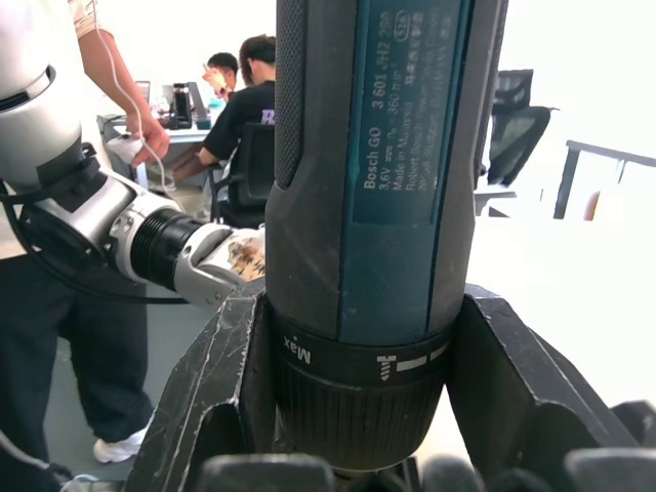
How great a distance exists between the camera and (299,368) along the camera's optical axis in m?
0.074

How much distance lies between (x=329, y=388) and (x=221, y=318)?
0.076 ft

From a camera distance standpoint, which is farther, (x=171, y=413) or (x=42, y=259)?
(x=42, y=259)

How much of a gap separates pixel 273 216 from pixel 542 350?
5.0 centimetres

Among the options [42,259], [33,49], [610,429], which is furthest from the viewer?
[42,259]

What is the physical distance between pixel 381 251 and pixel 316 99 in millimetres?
25

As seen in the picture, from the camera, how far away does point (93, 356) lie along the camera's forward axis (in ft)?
2.759

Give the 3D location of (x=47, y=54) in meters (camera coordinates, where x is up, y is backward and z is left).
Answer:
(0.109, -0.230, 0.163)

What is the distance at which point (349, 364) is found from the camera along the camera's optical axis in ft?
0.229

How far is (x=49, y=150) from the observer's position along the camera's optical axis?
0.813 ft

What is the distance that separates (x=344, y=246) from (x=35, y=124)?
25.2cm

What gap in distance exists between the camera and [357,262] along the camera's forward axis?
6.3cm

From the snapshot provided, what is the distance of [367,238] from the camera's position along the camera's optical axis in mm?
62

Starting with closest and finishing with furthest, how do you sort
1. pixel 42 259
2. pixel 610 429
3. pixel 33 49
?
1. pixel 610 429
2. pixel 33 49
3. pixel 42 259

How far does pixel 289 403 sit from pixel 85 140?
290mm

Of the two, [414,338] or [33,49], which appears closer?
[414,338]

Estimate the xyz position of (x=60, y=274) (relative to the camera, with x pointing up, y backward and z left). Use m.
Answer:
(-0.024, -0.303, 0.204)

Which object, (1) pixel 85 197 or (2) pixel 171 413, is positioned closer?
(2) pixel 171 413

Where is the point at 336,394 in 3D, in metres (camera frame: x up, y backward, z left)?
(-0.027, -0.073, -0.001)

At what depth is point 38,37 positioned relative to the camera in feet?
0.720

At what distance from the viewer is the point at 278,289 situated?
0.239ft

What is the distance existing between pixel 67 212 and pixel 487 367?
0.286 metres

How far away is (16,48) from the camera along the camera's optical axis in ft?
0.683
